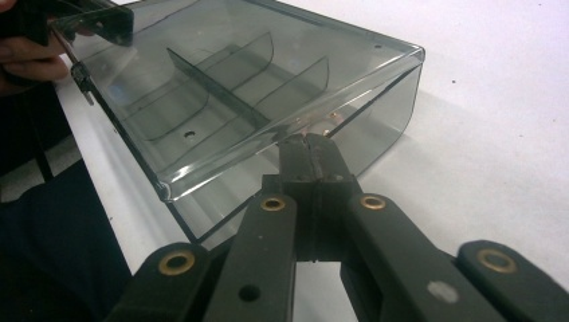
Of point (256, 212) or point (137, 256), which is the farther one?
point (137, 256)

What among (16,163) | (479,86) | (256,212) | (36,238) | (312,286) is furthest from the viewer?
(16,163)

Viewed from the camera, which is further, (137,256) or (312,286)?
(137,256)

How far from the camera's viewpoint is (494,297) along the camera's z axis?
0.049 meters

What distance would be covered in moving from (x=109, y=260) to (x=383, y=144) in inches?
10.00

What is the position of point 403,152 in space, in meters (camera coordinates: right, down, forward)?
(0.063, -0.004, 0.153)

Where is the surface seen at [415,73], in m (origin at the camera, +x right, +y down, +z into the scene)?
(0.058, -0.039, 0.129)

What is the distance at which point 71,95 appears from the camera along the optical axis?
0.261m

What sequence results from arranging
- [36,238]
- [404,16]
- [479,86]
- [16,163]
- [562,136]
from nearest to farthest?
[562,136], [479,86], [404,16], [36,238], [16,163]

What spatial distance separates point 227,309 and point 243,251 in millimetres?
13

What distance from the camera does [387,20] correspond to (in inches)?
9.39

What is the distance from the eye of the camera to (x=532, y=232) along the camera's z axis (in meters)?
0.116

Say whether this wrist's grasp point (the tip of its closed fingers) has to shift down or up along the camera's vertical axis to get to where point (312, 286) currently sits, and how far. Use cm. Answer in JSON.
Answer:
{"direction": "down", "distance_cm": 4.5}

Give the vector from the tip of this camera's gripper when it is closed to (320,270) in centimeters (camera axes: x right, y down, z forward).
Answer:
(0.6, 3.9, 1.0)

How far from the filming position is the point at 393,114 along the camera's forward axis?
0.453 feet

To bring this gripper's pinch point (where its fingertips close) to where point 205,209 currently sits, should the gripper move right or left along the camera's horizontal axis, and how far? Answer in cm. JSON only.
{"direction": "left", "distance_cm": 5.0}

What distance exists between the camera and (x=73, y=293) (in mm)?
249

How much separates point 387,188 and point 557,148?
8.3 cm

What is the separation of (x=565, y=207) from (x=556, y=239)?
1.7 centimetres

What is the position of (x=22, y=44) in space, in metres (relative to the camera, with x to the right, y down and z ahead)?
(-0.213, -0.094, 0.236)

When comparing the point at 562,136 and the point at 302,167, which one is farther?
the point at 562,136

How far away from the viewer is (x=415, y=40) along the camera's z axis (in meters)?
0.214

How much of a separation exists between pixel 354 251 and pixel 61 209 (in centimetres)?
32.7

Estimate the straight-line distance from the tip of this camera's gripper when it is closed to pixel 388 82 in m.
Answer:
0.053

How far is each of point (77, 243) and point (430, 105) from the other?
31.6cm

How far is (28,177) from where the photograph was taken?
44.85 inches

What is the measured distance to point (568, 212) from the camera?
11.8cm
